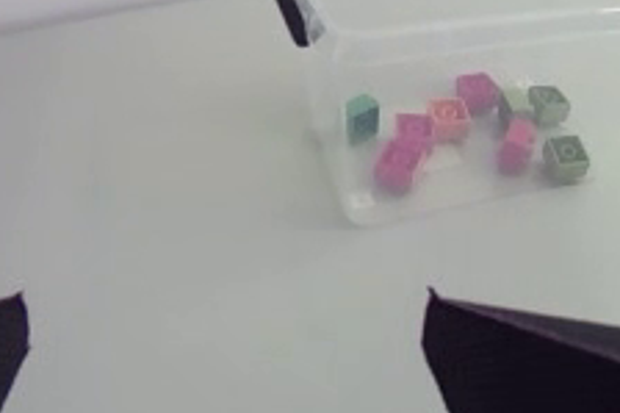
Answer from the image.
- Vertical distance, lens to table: 35.6 cm
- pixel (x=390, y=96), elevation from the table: 12.7 cm
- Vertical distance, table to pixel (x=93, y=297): 0.0 cm
